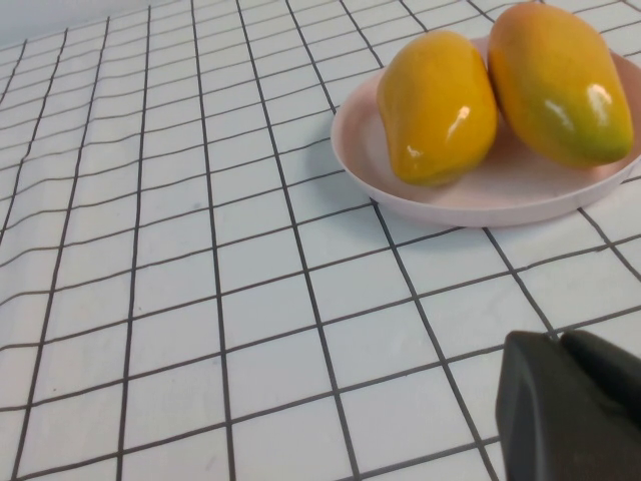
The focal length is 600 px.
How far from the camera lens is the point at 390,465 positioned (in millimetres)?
235

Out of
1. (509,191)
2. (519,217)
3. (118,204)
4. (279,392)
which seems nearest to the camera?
(279,392)

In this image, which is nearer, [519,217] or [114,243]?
[519,217]

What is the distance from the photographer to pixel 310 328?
0.294 meters

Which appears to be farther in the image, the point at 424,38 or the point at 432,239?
the point at 424,38

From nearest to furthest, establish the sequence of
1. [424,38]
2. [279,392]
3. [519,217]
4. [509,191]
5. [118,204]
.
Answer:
[279,392] → [519,217] → [509,191] → [424,38] → [118,204]

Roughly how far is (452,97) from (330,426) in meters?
0.178

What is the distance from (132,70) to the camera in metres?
0.572

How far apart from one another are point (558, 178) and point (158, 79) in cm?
36.4

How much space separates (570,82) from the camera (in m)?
0.298

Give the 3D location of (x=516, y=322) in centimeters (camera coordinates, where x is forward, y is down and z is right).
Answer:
(27.1, 3.3, 8.9)

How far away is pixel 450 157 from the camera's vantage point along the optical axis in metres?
0.308

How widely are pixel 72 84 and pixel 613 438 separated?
0.596 metres

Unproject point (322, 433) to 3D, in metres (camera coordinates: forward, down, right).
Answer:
(0.251, 0.077, 0.002)

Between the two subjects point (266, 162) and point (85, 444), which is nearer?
point (85, 444)

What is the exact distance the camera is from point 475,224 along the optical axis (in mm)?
311

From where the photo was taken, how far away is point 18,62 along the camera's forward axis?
0.655 metres

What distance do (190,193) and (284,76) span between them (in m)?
0.153

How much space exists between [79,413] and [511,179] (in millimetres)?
254

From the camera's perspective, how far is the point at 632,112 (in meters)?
0.339

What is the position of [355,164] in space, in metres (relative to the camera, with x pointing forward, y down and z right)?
(0.366, -0.051, 0.023)

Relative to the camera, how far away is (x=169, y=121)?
48.2 centimetres

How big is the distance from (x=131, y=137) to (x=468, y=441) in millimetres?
354
